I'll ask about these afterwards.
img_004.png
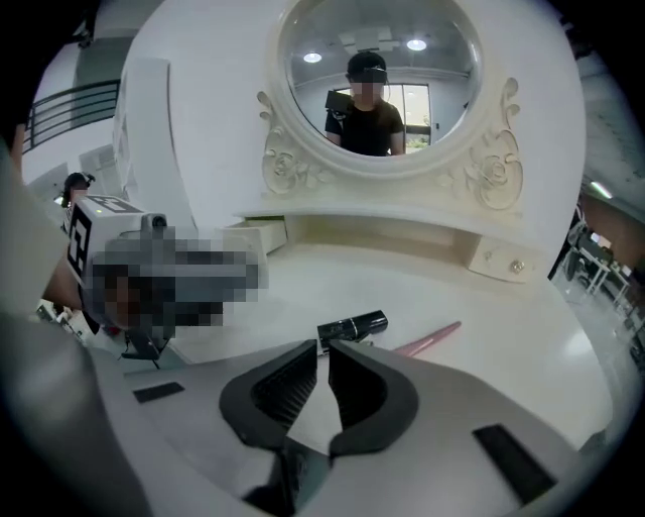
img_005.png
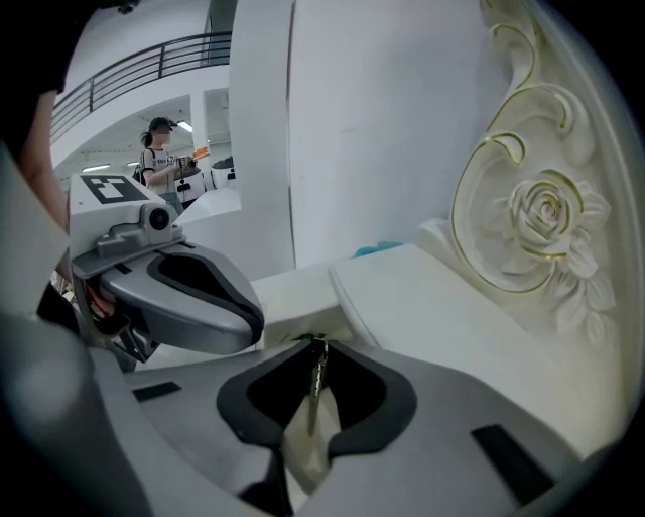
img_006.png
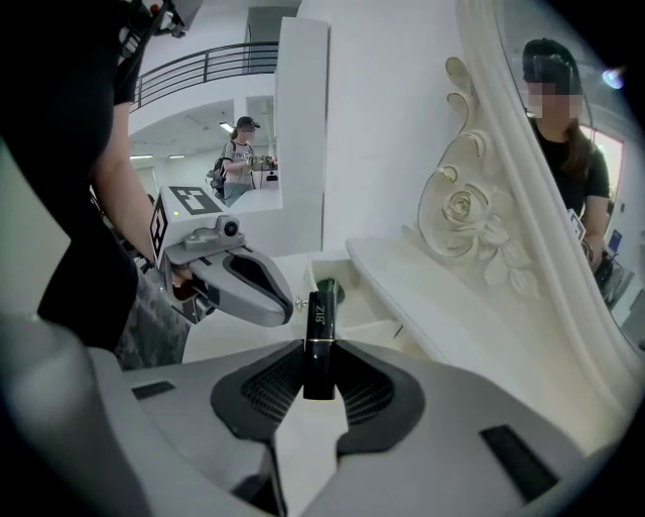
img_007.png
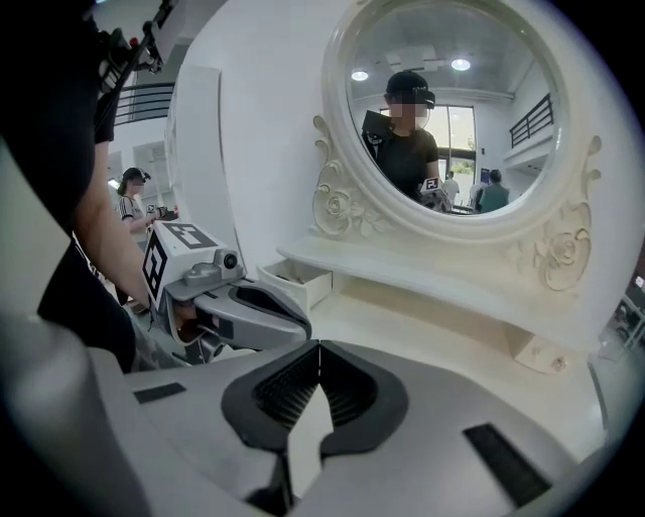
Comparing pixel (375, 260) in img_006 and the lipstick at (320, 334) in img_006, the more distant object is pixel (375, 260) in img_006.
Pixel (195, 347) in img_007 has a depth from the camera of 120 mm.
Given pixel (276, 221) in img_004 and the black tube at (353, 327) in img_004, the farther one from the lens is pixel (276, 221) in img_004.
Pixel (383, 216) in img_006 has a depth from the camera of 399 mm.
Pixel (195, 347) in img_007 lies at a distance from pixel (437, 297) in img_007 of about 319 mm.
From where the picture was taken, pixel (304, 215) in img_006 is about 908 mm away.
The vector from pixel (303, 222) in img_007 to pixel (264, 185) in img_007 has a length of 259 mm.
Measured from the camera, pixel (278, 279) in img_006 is 159 mm away.
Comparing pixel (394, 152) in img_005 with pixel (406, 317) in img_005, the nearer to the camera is pixel (406, 317) in img_005.
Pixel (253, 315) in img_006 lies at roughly 121 mm from the camera.
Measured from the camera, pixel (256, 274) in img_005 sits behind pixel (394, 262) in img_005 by 735 mm.
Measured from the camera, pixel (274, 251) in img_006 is 989 mm away.
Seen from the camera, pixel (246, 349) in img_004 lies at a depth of 147 mm.
